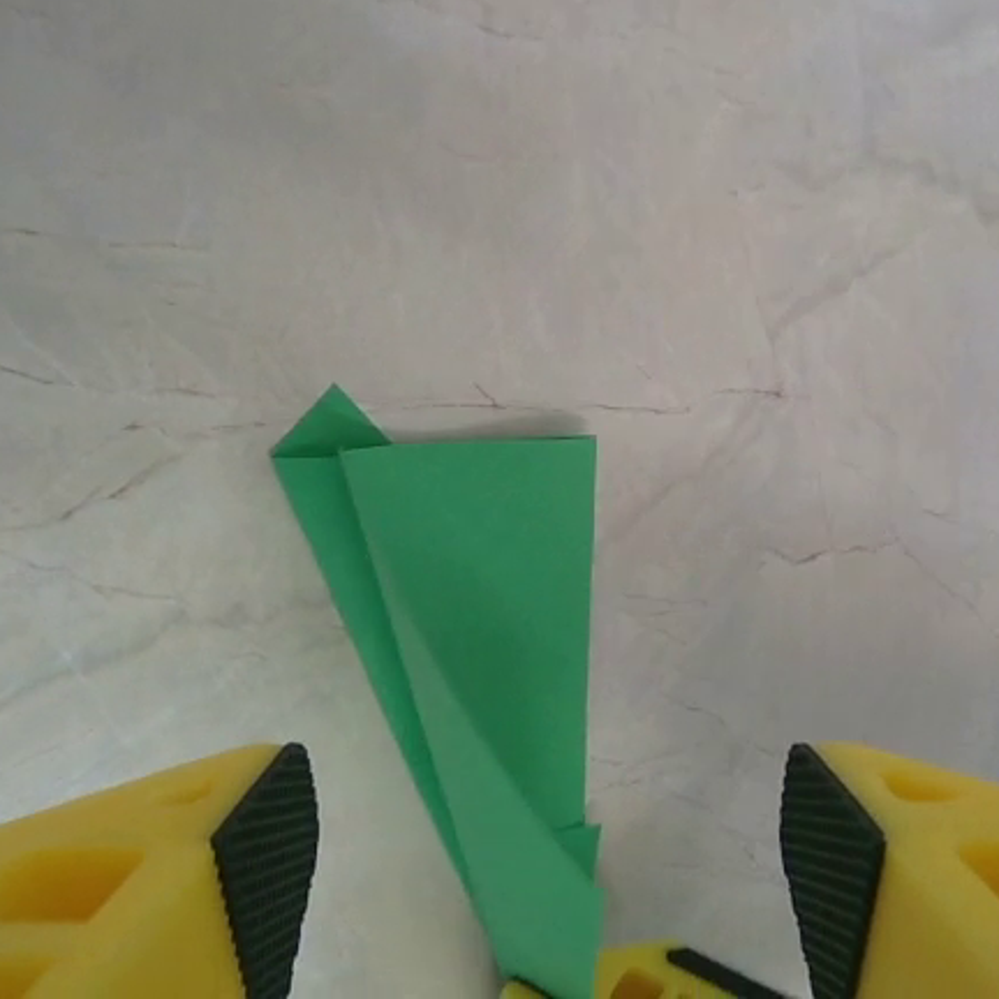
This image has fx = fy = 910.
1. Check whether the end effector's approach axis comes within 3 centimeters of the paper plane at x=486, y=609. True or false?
False.
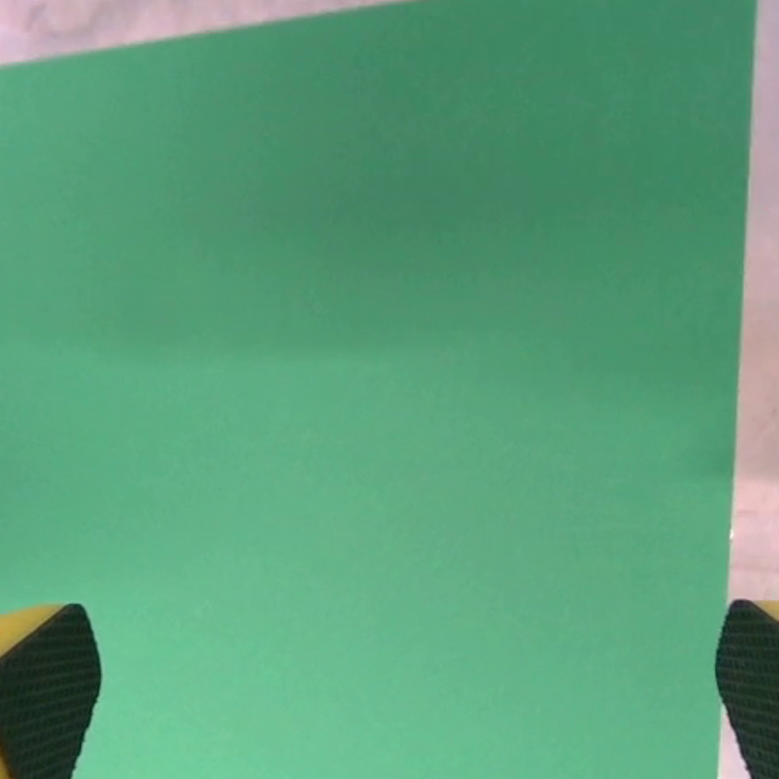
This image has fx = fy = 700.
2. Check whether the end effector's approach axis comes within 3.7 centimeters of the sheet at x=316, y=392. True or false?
True.
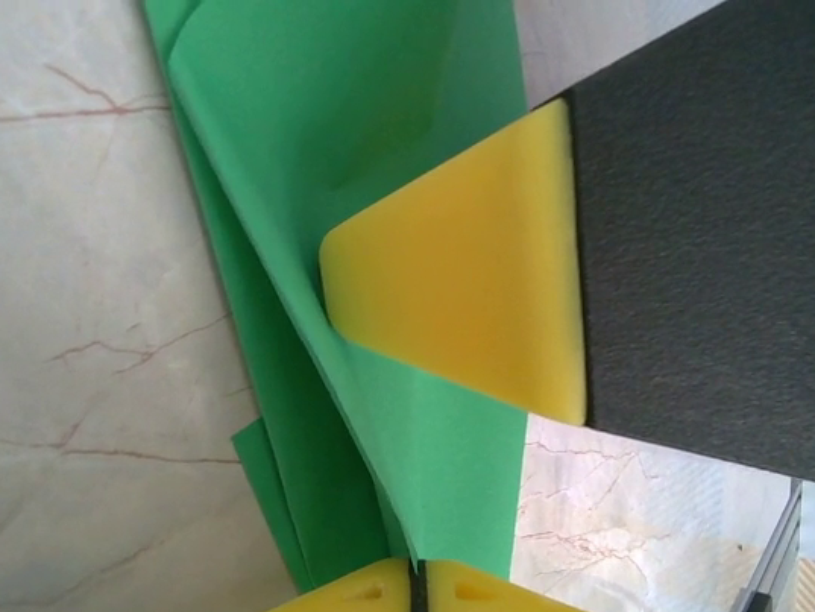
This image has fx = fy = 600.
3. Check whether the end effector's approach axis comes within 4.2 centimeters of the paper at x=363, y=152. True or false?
False.
